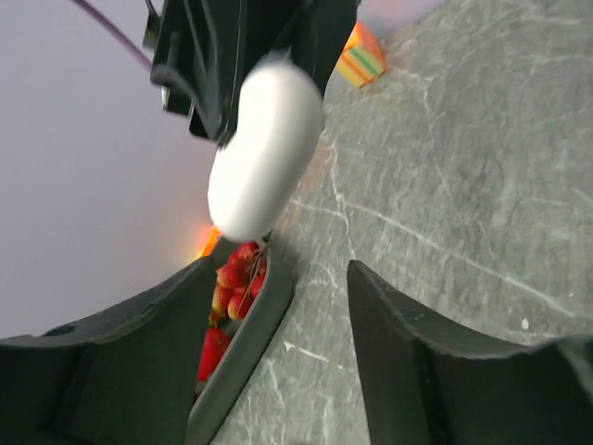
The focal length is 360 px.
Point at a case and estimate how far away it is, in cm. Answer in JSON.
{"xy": [264, 148], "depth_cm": 10.9}
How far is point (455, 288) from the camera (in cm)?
33.8
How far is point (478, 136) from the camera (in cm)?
40.3
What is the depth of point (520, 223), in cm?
31.8
